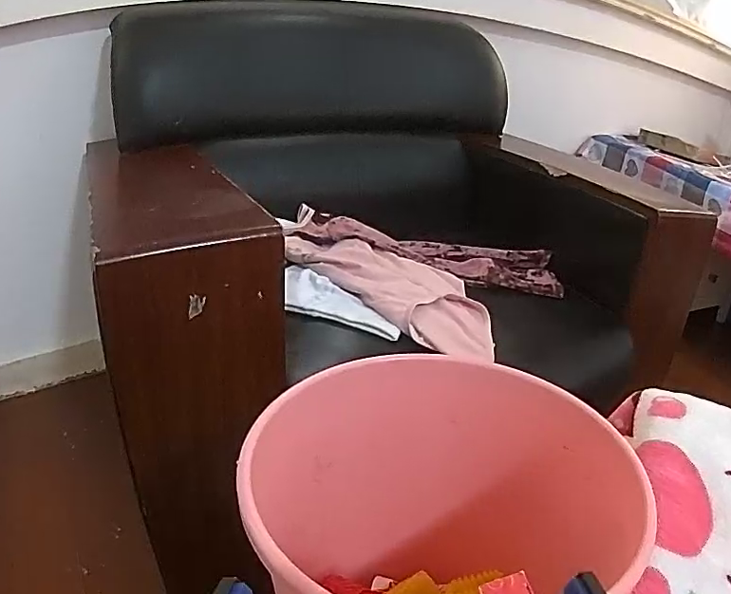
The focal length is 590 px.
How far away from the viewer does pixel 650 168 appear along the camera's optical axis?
150.3 centimetres

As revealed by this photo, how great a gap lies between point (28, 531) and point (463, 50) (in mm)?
1252

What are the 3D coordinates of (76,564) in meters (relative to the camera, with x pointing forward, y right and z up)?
(0.782, -0.474, -0.394)

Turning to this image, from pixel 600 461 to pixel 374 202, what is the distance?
80.9 centimetres

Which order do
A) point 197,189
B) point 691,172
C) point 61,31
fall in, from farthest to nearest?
point 691,172
point 61,31
point 197,189

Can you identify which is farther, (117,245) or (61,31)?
(61,31)

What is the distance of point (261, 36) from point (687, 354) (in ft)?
4.647

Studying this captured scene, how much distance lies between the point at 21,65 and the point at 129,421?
0.846 metres

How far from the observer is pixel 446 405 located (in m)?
0.392

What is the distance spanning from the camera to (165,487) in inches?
23.52

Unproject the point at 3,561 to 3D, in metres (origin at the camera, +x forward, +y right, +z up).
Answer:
(0.769, -0.620, -0.394)

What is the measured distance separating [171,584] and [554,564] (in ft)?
1.716

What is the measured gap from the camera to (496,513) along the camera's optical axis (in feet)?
1.314

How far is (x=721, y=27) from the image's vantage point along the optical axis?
1.692 meters

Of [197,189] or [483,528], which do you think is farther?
[197,189]

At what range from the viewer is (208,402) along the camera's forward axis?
57.8 cm

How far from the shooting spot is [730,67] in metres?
1.782

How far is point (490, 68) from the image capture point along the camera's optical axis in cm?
119.7

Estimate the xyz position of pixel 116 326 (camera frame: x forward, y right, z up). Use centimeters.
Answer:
(50.4, -22.7, -1.8)

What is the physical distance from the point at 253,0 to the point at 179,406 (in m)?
0.874

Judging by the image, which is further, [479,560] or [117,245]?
[117,245]

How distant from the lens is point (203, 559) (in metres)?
0.662

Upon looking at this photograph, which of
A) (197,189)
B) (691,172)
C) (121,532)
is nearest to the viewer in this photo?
(197,189)
